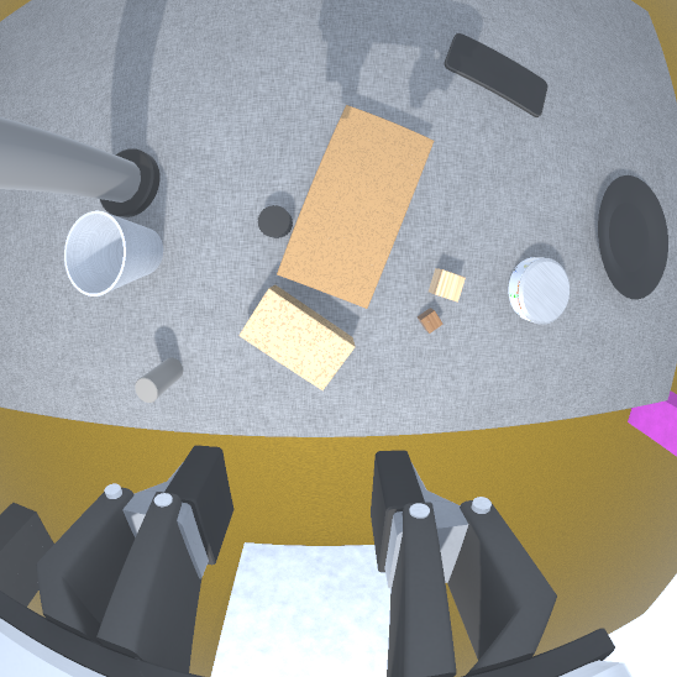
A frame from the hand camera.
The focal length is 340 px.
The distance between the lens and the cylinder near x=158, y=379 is 35.3 cm.
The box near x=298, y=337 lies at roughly 36.6 cm from the camera.
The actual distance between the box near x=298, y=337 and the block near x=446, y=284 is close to 17.6 cm.
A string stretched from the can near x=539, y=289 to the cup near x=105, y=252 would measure 53.3 cm.
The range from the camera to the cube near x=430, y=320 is 39.0 cm.
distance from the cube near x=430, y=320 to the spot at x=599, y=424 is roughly 163.0 cm
